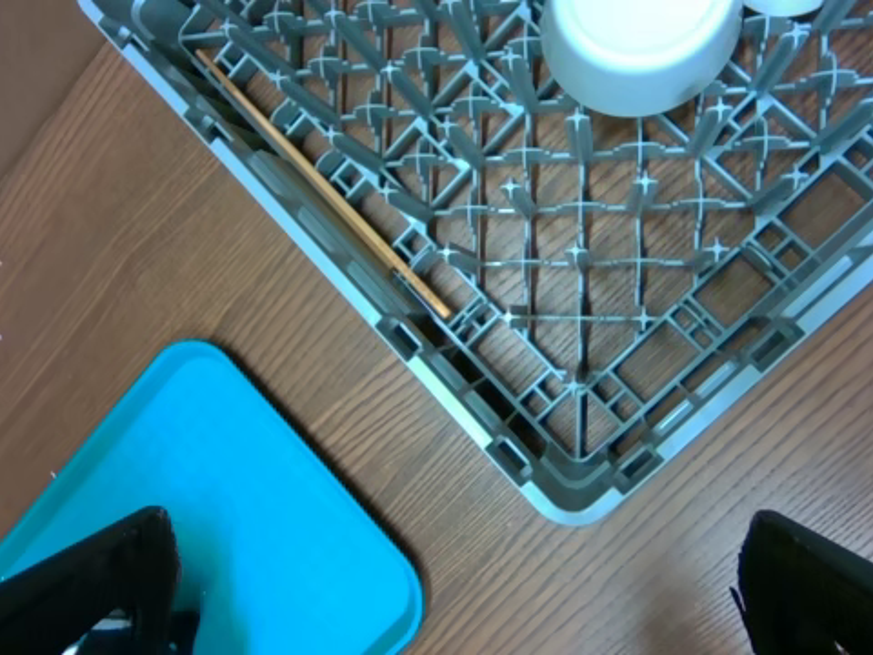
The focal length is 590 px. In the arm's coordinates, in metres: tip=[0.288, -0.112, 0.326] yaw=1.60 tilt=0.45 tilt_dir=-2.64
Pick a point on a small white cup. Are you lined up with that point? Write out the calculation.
Small white cup: at (637, 53)
Spot straight below the gripper: (560, 362)
Error right in the picture ≈ 0.044 m
Error up in the picture ≈ 0.174 m
Picture right, in the arm's axes = (cos(yaw), sin(yaw)) = (cos(1.60), sin(1.60)) = (-0.029, 1.000)
Picture up, in the arm's axes = (-sin(yaw), cos(yaw)) = (-1.000, -0.029)
Move = error right · picture right + error up · picture up = 0.044 · (-0.029, 1.000) + 0.174 · (-1.000, -0.029) = (-0.175, 0.039) m
Target = tip + move = (0.288, -0.112) + (-0.175, 0.039) = (0.113, -0.073) m
Length of the move = √((-0.175)² + 0.039²) = 0.179 m
Lined up (within 0.02 m)? 0.179 ≥ 0.02, so no
